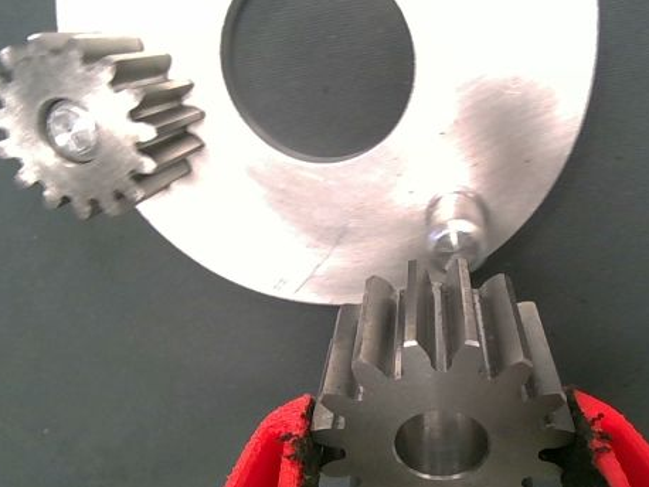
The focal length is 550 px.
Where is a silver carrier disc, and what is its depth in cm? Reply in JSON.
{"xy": [496, 7], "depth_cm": 12.7}
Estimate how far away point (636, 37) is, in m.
0.13
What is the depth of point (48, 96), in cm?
11.9
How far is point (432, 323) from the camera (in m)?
0.09
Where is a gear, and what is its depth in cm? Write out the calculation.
Position in the image: (439, 405)
Opposite edges: (313, 429), (551, 364)
Apparent size = √((551 − 313)² + (429 − 364)²) = 247 px
Actual size ≈ 3.9 cm
Distance from the camera = focal length × actual size ÷ apparent size = 550 × 3.9 ÷ 247 = 8.7 cm
